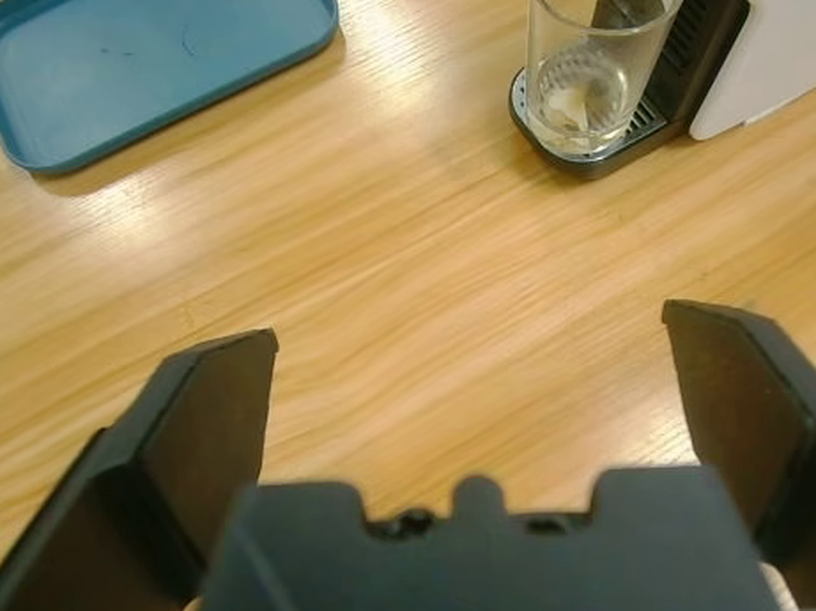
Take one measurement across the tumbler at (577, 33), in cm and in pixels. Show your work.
True size ≈ 6.6 cm
Edges: (528, 31), (666, 39)
Apparent size = √((666 - 528)² + (39 - 31)²) = 138 px
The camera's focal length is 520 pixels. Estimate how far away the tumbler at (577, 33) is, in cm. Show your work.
Distance = focal length · true size / apparent size = 520 · 6.6 / 138 = 24.9 cm
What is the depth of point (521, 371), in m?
0.300
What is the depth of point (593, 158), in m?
0.314
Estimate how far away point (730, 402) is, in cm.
9.5
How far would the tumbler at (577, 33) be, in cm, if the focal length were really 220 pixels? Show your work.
Distance = focal length · true size / apparent size = 220 · 6.6 / 138 = 10.5 cm
